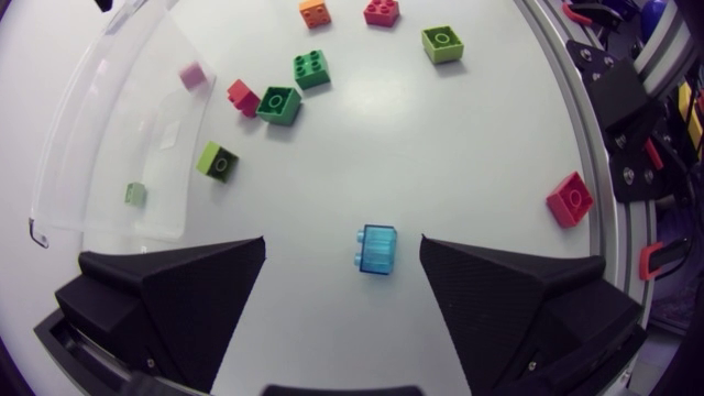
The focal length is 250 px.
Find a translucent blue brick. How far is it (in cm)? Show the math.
Pixel: (376, 252)
Edge pixels: (372, 272), (379, 224)
Span in the image = √((379 − 372)² + (272 − 224)²) = 49 px
True span ≈ 3.1 cm
Distance = focal length × true span / span in the image = 250 × 3.1 / 49 = 15.8 cm
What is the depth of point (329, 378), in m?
0.158
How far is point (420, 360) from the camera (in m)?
0.147
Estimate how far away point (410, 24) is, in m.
0.235
